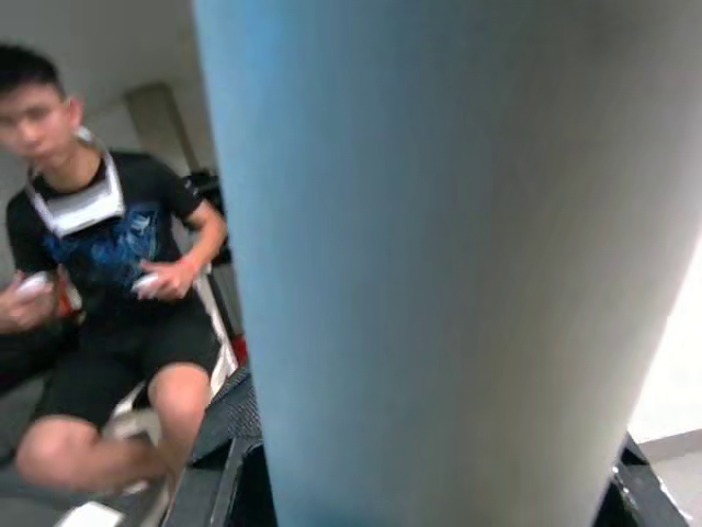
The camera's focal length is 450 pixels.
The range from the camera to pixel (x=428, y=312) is 0.045 meters.
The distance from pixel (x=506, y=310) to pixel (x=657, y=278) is 0.017 meters.
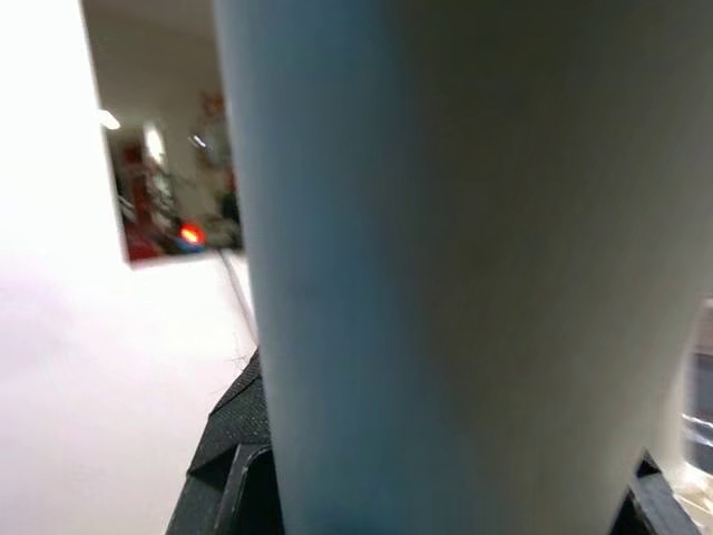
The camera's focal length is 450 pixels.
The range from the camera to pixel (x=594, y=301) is 0.049 meters.
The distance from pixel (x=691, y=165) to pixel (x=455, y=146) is 0.026 meters.
